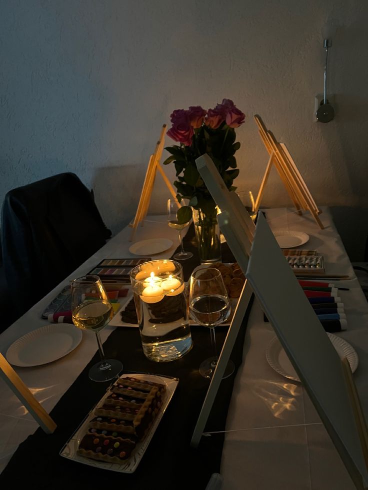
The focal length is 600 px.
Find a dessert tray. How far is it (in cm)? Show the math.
Position in the image: (139, 446)
Edge pixels: (82, 463), (177, 379)
Apparent span = sqrt((177 - 82)**2 + (463 - 379)**2) = 127 px
Real span ~ 20.9 cm
Distance = focal length * real span / apparent span = 600 * 20.9 / 127 = 98.7 cm
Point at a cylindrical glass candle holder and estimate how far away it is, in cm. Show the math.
Position in the image: (161, 309)
Edge pixels: (154, 260), (169, 360)
Apparent span = sqrt((169 - 154)**2 + (360 - 260)**2) = 101 px
Real span ~ 20.2 cm
Distance = focal length * real span / apparent span = 600 * 20.2 / 101 = 120.0 cm
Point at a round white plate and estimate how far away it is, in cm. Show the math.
Position in the image: (287, 366)
Edge pixels: (267, 360), (355, 351)
Apparent span = sqrt((355 - 267)**2 + (360 - 351)**2) = 88 px
Real span ~ 16.9 cm
Distance = focal length * real span / apparent span = 600 * 16.9 / 88 = 115.2 cm
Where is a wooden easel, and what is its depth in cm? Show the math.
Position in the image: (151, 183)
Edge pixels: (131, 240), (165, 124)
Apparent span = sqrt((165 - 131)**2 + (240 - 124)**2) = 121 px
Real span ~ 40.6 cm
Distance = focal length * real span / apparent span = 600 * 40.6 / 121 = 201.3 cm
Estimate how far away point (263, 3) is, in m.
1.996
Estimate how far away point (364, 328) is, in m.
1.215
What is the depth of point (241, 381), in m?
1.122
